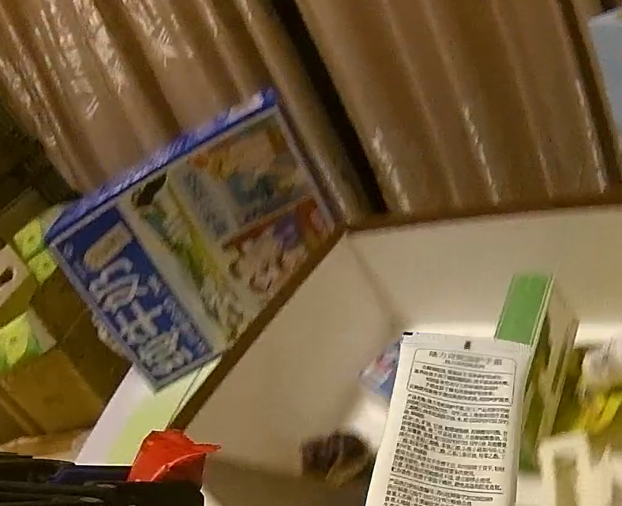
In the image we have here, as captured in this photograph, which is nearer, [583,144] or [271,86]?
[583,144]

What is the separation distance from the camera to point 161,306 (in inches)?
24.72

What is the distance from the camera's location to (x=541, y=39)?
1.234 m

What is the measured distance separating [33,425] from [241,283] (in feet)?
3.564

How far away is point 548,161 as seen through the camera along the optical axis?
144.4 centimetres

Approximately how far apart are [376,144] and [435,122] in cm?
16.2

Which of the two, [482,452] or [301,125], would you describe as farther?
[301,125]

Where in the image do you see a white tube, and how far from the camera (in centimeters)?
(440,486), 13.5 centimeters

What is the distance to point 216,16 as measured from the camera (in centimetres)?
145.0

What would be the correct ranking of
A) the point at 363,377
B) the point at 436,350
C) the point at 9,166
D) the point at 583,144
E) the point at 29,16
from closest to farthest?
the point at 436,350
the point at 363,377
the point at 583,144
the point at 29,16
the point at 9,166

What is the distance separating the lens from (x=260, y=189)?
59.6cm

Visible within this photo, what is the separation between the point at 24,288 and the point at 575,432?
5.002 ft

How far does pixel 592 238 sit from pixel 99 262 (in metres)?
0.471

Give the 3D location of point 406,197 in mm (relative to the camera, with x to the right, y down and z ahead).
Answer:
(251, -150, 1572)

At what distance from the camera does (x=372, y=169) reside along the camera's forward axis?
159.4 centimetres

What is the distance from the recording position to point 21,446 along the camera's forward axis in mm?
1424

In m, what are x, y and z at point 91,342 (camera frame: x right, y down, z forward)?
(-0.504, 0.179, 1.275)

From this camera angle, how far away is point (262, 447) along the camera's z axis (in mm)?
412
